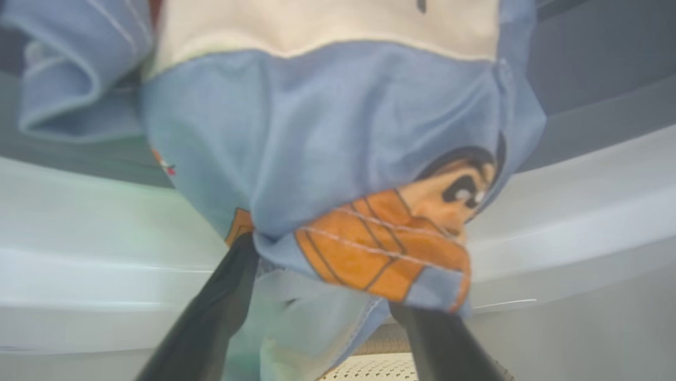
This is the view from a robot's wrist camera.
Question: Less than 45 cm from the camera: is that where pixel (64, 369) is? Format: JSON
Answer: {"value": true}

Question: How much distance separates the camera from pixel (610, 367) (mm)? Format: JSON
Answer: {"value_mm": 344}

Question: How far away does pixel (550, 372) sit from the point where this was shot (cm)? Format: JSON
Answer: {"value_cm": 33.6}

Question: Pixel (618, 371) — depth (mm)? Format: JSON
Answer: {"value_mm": 343}

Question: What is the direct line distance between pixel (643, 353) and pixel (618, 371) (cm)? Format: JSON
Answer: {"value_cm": 4.9}

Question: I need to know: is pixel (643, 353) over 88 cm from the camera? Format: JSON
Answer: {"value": false}

